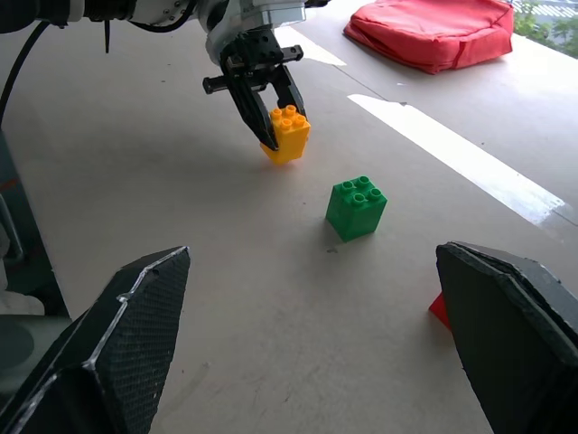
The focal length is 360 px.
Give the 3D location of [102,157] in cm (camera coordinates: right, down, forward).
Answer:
(-16.3, -5.5, 31.8)

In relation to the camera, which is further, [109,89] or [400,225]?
[109,89]

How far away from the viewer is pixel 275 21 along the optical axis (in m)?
0.264

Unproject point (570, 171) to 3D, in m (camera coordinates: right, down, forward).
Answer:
(0.296, -0.049, 0.357)

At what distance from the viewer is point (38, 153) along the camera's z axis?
0.315m

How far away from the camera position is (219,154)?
1.091 ft

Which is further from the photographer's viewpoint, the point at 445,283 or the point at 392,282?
the point at 392,282

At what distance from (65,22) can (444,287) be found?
31.6cm

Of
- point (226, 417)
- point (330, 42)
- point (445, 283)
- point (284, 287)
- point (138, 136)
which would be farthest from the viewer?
point (330, 42)

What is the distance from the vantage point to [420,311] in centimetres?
24.3

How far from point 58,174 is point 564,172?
484mm

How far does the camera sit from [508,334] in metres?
0.068

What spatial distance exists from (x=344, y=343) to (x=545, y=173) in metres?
0.289

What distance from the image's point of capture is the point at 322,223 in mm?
288

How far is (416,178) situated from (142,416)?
314 mm

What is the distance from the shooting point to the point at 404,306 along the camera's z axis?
0.244 meters

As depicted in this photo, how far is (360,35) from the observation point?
20.33 inches

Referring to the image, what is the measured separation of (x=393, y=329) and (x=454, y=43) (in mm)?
406

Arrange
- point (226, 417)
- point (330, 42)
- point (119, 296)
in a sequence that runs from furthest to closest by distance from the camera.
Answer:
point (330, 42) > point (226, 417) > point (119, 296)

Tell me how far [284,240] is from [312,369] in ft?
0.321

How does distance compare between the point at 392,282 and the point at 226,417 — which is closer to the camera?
the point at 226,417

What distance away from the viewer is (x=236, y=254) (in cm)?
26.1

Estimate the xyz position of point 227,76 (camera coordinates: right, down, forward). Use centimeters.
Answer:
(-4.7, -12.1, 29.9)
